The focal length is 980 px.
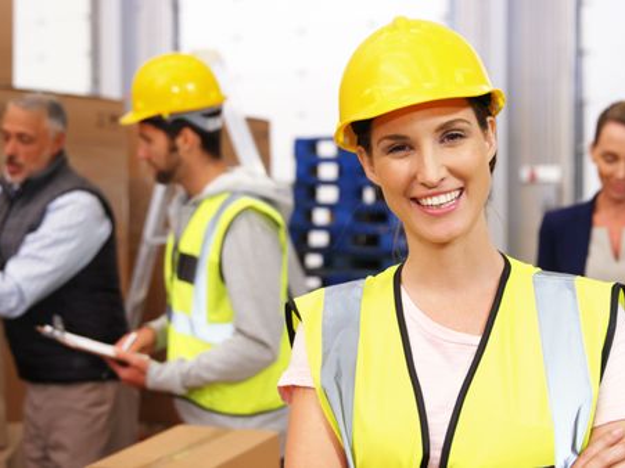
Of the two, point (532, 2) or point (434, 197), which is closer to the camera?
point (434, 197)

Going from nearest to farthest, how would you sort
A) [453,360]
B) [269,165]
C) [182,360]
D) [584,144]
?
[453,360] → [182,360] → [269,165] → [584,144]

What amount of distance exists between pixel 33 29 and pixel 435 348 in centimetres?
715

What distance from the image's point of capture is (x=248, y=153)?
4040mm

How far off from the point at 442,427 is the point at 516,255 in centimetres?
555

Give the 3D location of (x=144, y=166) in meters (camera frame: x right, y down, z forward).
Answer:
(-0.84, -0.34, 4.88)

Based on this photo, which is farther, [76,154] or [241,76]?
[241,76]

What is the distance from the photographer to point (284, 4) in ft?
23.6

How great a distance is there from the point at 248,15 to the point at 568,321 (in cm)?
622

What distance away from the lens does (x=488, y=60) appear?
22.1 ft

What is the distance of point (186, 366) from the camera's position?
265 cm

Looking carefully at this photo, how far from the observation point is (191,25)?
24.8ft

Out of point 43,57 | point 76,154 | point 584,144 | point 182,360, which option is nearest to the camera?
point 182,360

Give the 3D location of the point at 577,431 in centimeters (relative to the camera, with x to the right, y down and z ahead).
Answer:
(36, 27, 135)

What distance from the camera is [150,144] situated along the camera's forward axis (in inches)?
118

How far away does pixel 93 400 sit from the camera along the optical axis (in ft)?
10.7

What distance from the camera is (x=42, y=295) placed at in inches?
126

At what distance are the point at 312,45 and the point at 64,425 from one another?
4.45m

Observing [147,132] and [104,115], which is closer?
[147,132]

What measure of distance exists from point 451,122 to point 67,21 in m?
7.01

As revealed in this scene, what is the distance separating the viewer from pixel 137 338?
297 cm

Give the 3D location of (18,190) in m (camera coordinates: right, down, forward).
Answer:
(-1.03, -0.15, 3.39)

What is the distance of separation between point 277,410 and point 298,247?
10.0 ft
